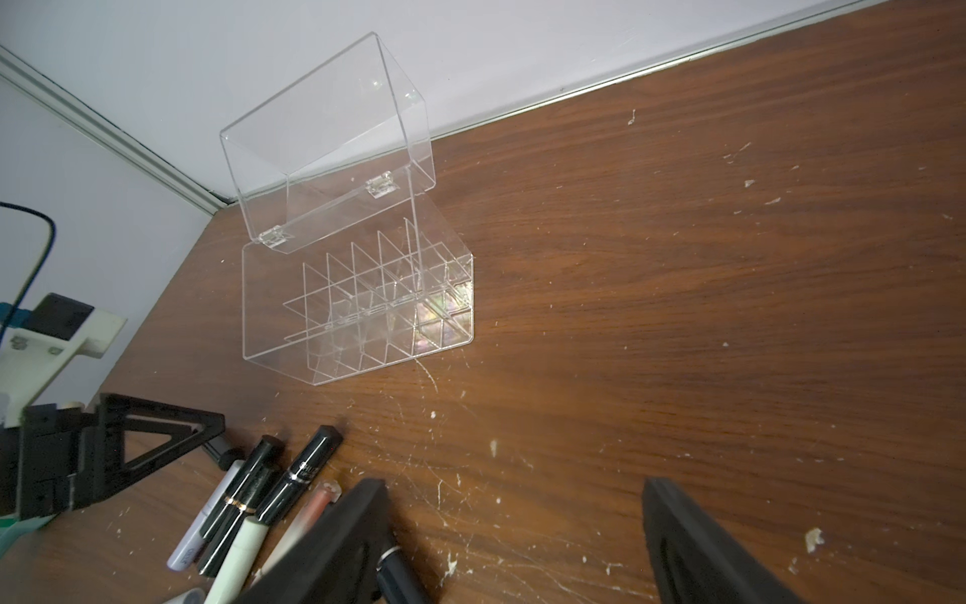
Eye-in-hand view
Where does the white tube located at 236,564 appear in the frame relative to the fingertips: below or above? below
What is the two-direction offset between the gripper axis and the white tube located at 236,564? 20.1 centimeters to the left / 19.3 centimeters down
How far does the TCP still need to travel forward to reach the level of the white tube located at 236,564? 8.1 centimeters
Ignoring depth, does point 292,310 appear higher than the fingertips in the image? yes
